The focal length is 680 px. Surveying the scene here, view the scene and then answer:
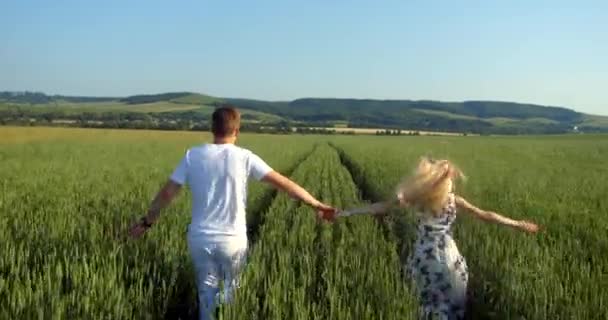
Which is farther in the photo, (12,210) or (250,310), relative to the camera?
(12,210)

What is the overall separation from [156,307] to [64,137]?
5163cm

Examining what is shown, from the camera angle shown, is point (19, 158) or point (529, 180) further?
point (19, 158)

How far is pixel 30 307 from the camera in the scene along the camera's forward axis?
4.34 m

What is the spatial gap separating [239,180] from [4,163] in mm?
18388

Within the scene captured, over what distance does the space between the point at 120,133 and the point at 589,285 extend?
203 ft

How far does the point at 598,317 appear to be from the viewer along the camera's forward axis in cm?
479

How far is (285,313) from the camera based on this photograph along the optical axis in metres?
4.36

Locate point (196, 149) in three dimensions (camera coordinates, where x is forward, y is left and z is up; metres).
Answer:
(4.97, 0.78, 0.08)

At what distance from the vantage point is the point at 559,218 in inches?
374

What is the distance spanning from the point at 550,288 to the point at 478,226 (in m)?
3.16

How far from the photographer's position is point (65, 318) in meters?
4.29

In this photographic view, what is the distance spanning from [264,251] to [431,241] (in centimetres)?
161

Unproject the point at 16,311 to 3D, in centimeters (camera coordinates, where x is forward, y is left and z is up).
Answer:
(429, 180, -95)

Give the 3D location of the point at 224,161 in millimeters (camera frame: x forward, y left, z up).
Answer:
(4875, 566, -11)

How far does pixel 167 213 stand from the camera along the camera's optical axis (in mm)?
8953

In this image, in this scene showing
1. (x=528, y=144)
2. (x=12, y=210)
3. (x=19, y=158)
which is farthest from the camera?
(x=528, y=144)

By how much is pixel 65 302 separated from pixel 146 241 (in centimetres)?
223

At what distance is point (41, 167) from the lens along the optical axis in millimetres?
18469

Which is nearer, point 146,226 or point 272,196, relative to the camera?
point 146,226

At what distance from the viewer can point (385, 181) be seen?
632 inches

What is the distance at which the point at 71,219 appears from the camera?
7.88 m

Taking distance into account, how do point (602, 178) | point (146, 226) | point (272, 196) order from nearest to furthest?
point (146, 226)
point (272, 196)
point (602, 178)
